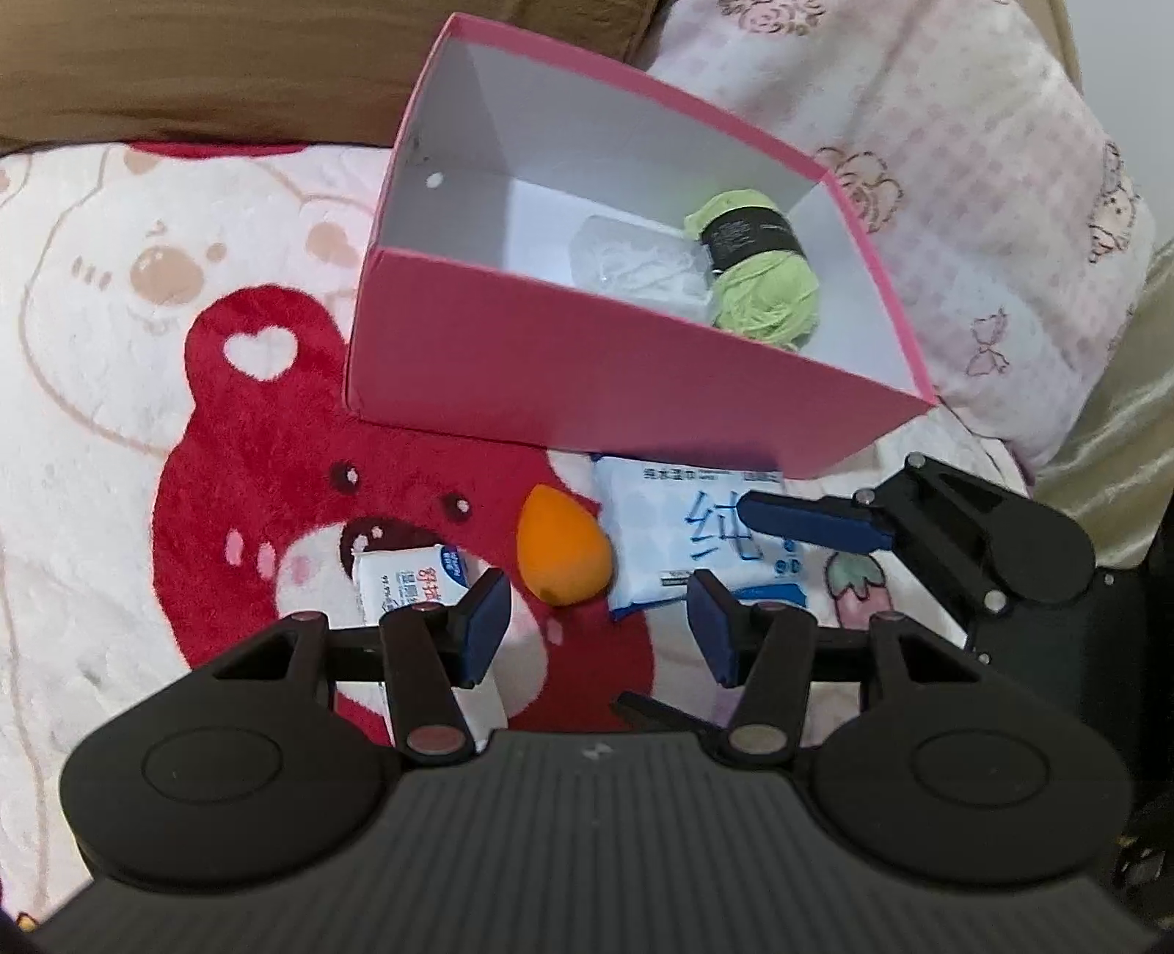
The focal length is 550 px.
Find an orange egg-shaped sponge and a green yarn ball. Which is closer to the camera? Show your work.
Orange egg-shaped sponge: pixel (564, 551), depth ≈ 22.7 cm
Green yarn ball: pixel (768, 299), depth ≈ 32.0 cm
Comparison: 22.7 < 32.0
Answer: orange egg-shaped sponge
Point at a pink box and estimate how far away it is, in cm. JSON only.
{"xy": [523, 137], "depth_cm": 30.9}
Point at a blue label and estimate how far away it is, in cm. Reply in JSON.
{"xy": [450, 558], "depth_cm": 20.9}
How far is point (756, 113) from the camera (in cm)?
32.5
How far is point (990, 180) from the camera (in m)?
0.336
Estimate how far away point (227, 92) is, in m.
0.222
